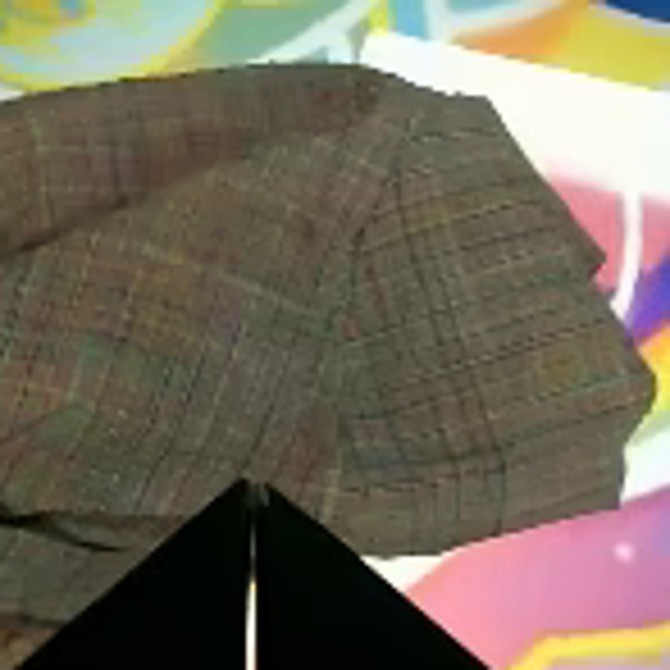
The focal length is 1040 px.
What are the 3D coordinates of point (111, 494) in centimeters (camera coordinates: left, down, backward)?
(10.0, 7.2, -46.1)

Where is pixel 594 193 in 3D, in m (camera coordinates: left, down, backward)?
(-0.123, -0.067, -0.517)

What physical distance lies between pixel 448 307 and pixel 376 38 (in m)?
0.151

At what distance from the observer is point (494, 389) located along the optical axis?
477mm

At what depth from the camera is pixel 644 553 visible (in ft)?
1.581

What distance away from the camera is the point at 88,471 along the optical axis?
464 millimetres

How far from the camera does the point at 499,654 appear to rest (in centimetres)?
47.4

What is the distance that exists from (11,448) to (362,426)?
16.0 cm

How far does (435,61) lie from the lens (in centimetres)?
53.4

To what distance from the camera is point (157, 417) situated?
0.467 meters

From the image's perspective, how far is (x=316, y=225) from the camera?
1.625 ft

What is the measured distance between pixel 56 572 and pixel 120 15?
11.44 inches

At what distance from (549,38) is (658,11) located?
0.053 m

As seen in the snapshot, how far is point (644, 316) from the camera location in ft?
1.650

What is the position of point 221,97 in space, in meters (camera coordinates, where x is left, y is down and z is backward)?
(0.056, -0.115, -0.512)

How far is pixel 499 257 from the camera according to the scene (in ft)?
1.602

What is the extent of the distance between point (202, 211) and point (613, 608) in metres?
0.261

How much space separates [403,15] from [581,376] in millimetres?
204
